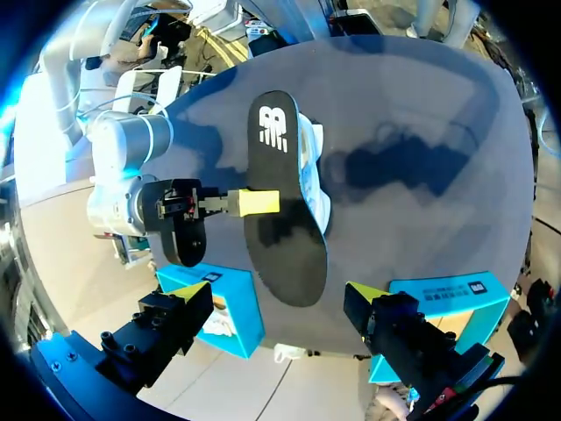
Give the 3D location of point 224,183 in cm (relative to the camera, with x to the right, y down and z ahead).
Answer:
(-15.7, -9.0, 51.9)

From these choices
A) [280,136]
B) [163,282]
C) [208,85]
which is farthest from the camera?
[163,282]

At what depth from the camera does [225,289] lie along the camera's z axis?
464 mm

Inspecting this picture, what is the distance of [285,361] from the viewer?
141.1 cm

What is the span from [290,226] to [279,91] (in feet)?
0.506

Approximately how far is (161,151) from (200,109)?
285 millimetres

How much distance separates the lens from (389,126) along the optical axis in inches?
12.51

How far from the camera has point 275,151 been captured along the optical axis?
7.35 inches

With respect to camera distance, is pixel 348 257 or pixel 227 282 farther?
pixel 227 282

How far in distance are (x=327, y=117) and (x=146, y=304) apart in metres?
0.436

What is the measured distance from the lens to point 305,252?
0.639 feet

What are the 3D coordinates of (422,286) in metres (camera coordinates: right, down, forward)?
(0.352, 0.175, 0.326)

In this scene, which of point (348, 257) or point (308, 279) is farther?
point (348, 257)

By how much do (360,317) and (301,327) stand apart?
566 millimetres

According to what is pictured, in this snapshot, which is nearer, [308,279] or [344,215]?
[308,279]

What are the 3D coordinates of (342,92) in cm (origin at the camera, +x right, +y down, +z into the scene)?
(14.4, -27.8, 33.7)

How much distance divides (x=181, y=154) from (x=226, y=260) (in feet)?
1.325

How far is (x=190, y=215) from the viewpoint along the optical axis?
0.630 ft

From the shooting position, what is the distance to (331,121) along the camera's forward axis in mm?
367

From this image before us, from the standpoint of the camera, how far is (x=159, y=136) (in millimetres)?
280

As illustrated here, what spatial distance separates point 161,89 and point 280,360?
100.21 inches

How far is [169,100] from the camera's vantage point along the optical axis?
3.248 feet

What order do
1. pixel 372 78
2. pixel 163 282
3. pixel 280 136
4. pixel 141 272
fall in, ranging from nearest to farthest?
pixel 280 136 < pixel 372 78 < pixel 163 282 < pixel 141 272
